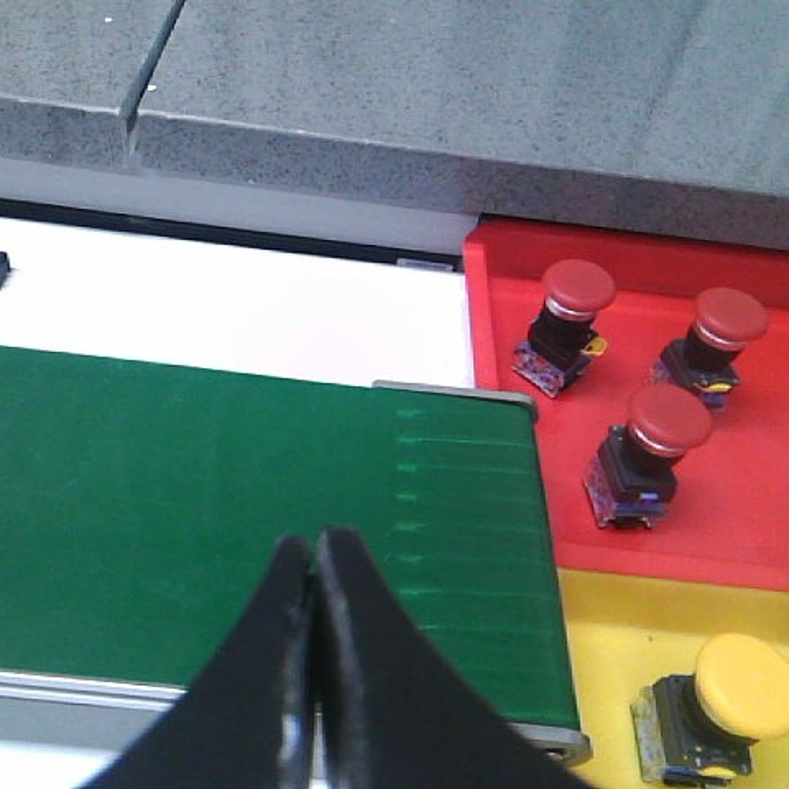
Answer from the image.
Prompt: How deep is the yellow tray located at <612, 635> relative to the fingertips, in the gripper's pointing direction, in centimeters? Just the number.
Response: 21.7

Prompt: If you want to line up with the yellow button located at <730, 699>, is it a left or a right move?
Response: right

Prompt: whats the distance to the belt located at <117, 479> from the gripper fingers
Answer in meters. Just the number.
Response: 0.233

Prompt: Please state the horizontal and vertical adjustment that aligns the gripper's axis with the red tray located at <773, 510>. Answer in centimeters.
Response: 24.2 to the right and 14.9 down

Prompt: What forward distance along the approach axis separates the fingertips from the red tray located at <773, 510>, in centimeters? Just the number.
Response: 28.6

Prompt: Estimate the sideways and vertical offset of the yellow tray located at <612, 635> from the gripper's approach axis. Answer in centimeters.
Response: 13.7 to the right and 17.6 down

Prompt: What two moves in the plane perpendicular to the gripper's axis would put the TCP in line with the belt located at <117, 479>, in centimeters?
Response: 8.3 to the left and 8.6 down

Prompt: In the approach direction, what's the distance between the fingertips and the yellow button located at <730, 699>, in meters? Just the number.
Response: 0.132

